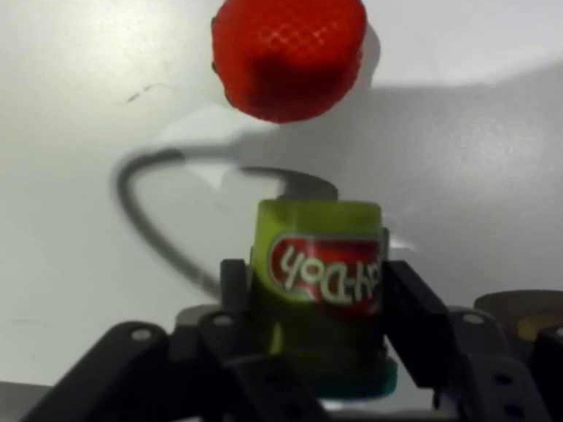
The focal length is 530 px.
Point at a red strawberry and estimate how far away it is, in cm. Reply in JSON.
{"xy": [292, 21], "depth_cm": 13.4}
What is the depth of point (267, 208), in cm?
15.4
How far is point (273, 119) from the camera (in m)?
0.157
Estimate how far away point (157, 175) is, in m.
0.196
